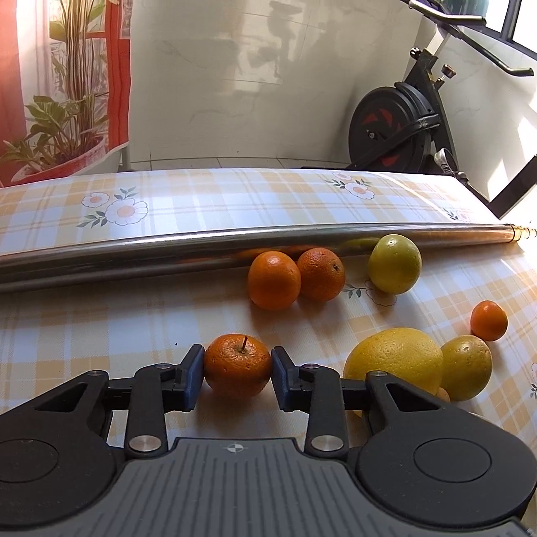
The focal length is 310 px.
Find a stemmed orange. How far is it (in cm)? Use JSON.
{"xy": [237, 364], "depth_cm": 13.5}
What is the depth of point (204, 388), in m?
0.167
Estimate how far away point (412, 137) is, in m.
0.922
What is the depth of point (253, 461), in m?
0.056
